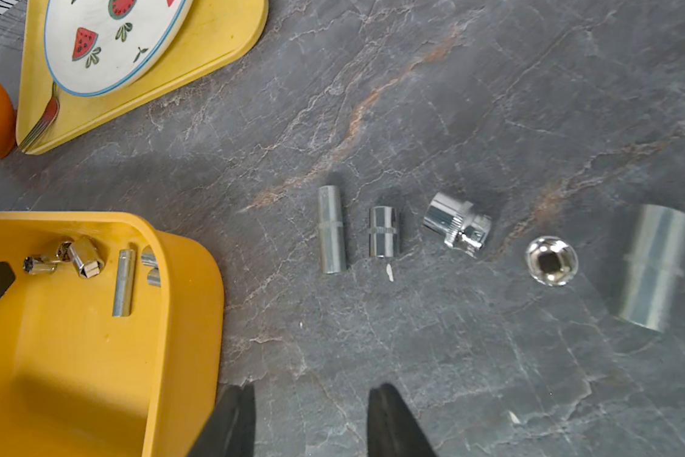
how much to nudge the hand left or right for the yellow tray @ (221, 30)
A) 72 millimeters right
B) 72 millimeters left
B
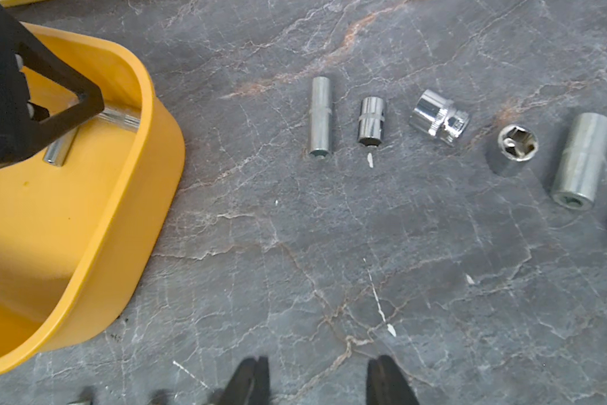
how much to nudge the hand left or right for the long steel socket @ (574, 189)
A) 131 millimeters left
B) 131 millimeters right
B
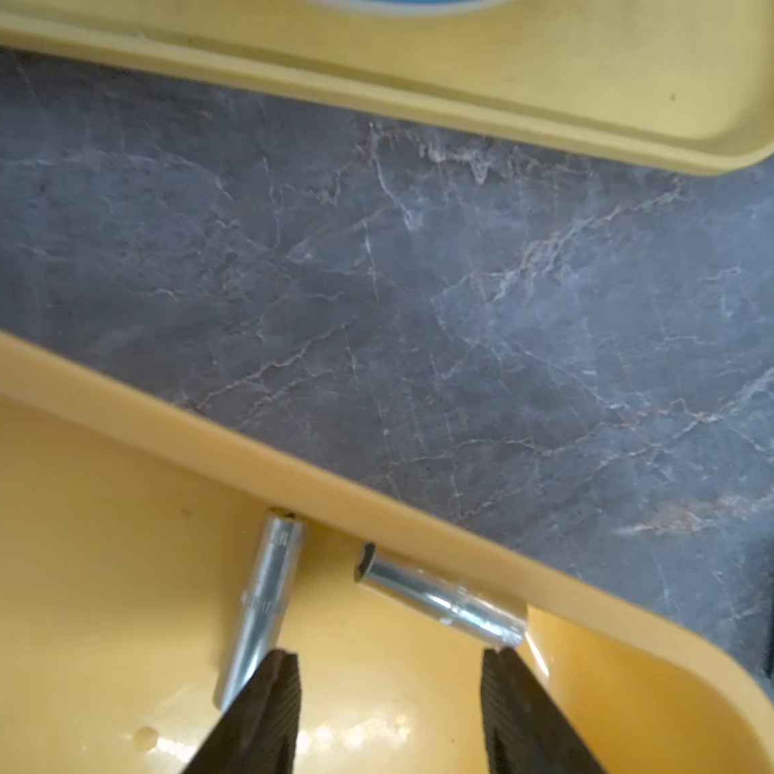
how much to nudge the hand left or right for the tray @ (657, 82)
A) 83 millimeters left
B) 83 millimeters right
B
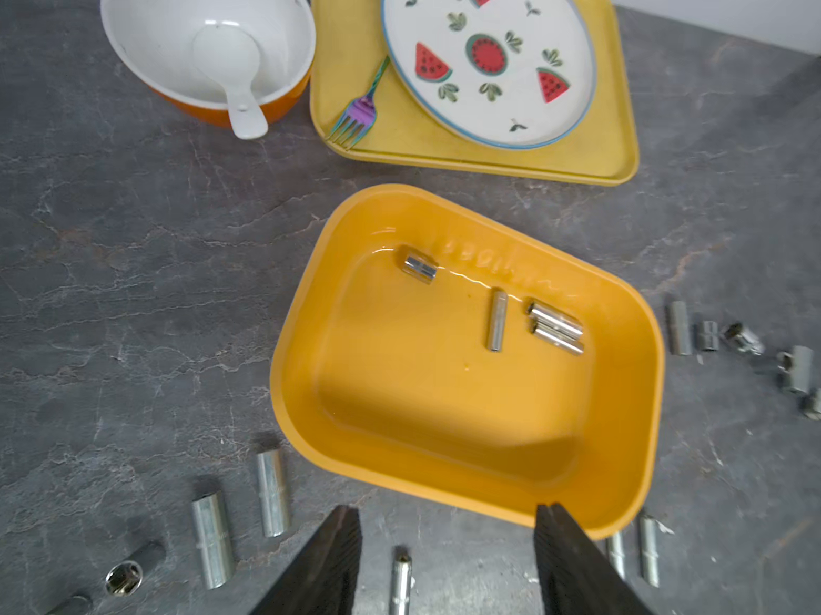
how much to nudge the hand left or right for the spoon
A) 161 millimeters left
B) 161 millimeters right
A
